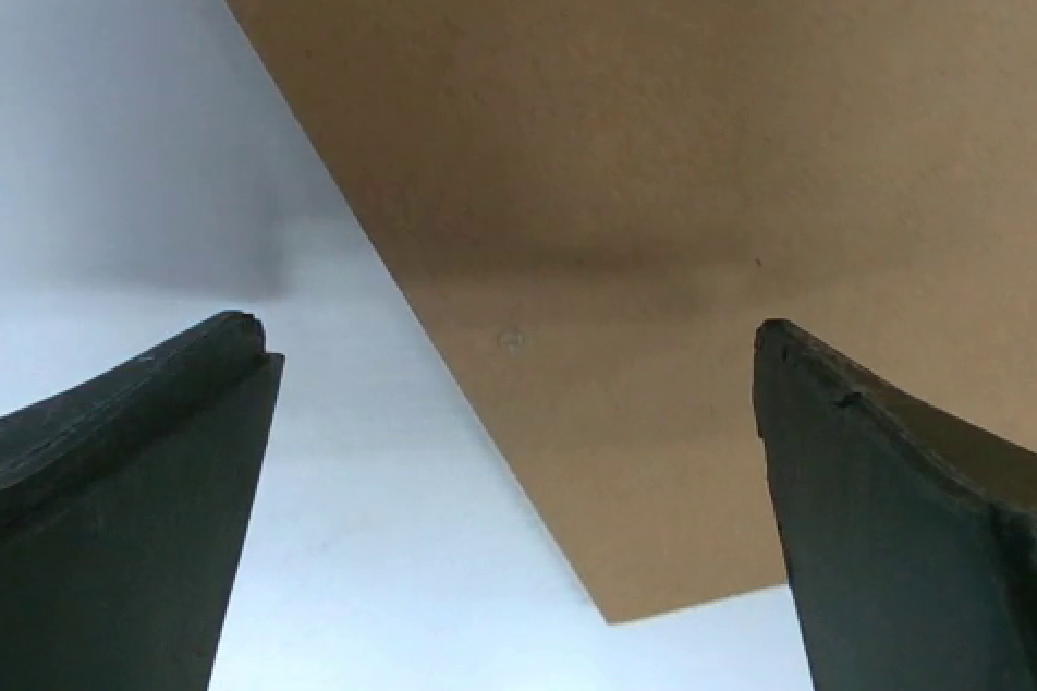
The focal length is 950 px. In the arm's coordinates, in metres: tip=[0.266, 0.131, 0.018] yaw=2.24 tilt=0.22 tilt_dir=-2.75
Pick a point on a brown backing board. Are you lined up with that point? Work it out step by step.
Brown backing board: at (894, 18)
Spot straight below the gripper: (505, 290)
Error right in the picture ≈ 0.054 m
Error up in the picture ≈ 0.048 m
Picture right, in the arm's axes = (cos(yaw), sin(yaw)) = (cos(2.24), sin(2.24)) = (-0.620, 0.784)
Picture up, in the arm's axes = (-sin(yaw), cos(yaw)) = (-0.784, -0.620)
Move = error right · picture right + error up · picture up = 0.054 · (-0.620, 0.784) + 0.048 · (-0.784, -0.620) = (-0.071, 0.013) m
Goal = tip + move = (0.266, 0.131) + (-0.071, 0.013) = (0.195, 0.144) m
Distance to move = √((-0.071)² + 0.013²) = 0.072 m
Lined up (within 0.02 m)? 0.072 ≥ 0.02, so no
